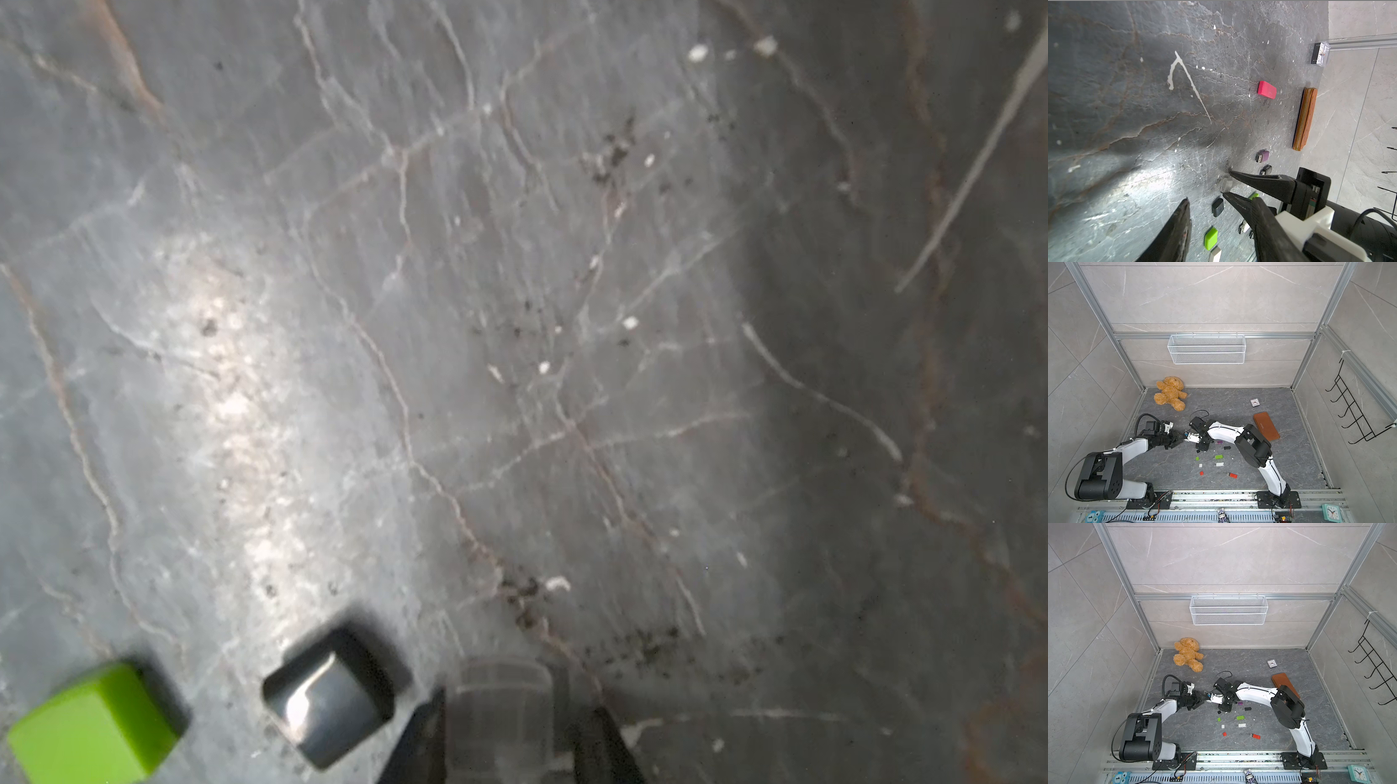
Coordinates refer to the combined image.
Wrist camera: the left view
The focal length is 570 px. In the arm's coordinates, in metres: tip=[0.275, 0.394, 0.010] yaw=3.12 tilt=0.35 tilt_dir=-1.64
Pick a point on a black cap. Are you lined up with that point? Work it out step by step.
Black cap: at (332, 704)
Where the gripper would land: (524, 728)
Offset right in the image: about -0.031 m
Offset up in the image: about 0.007 m
Image right, in the arm's axes = (cos(yaw), sin(yaw)) = (cos(3.12), sin(3.12)) = (-1.000, 0.022)
Image up, in the arm's axes = (-sin(yaw), cos(yaw)) = (-0.022, -1.000)
Move = offset right * image right + offset up * image up = -0.031 * (-1.000, 0.022) + 0.007 * (-0.022, -1.000) = (0.031, -0.008) m
New position = tip + move = (0.275, 0.394) + (0.031, -0.008) = (0.306, 0.386) m
Length of the move = sqrt(0.031^2 + (-0.008)^2) = 0.032 m
Lined up (within 0.02 m)? 0.032 >= 0.02, so no
